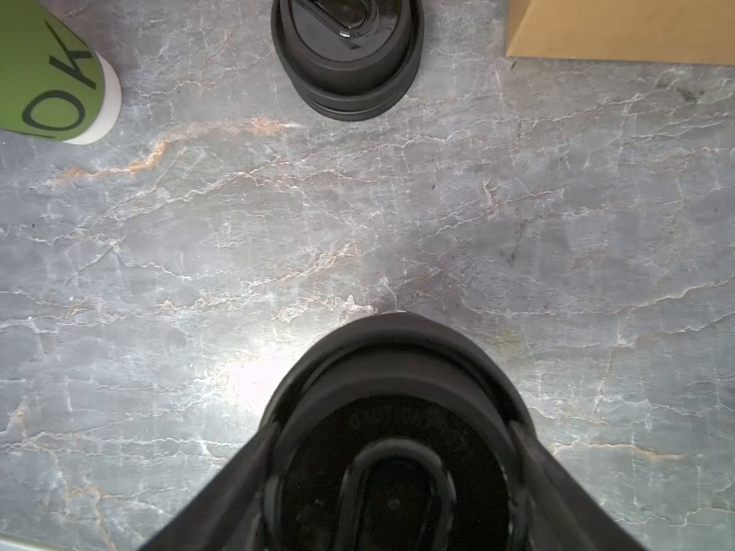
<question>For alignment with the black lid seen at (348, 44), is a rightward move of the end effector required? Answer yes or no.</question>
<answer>no</answer>
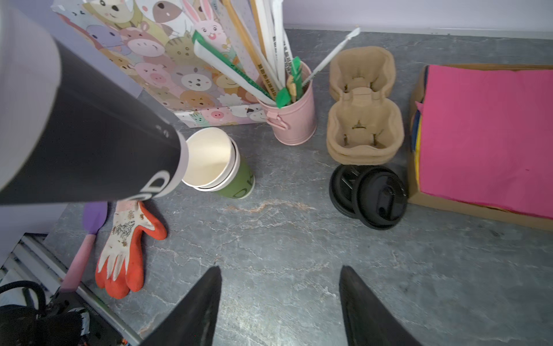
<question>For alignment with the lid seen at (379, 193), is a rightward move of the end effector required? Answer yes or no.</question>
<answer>yes</answer>
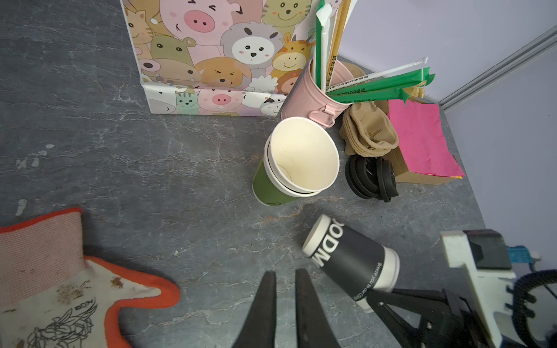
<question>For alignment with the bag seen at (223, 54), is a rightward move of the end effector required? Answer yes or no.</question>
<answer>no</answer>
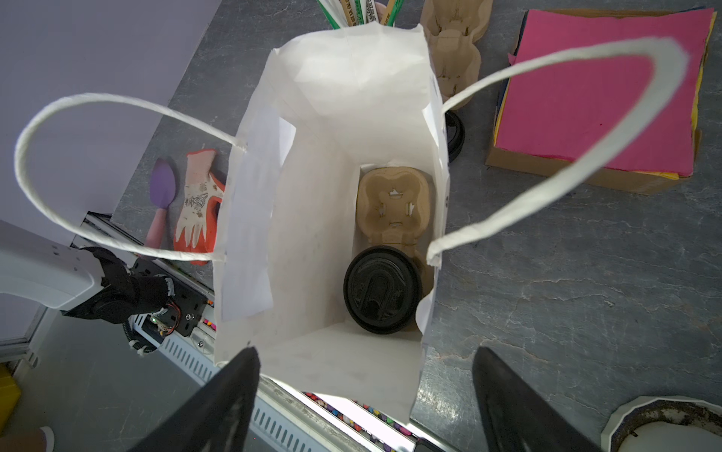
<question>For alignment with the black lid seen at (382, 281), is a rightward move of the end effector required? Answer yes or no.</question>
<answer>yes</answer>
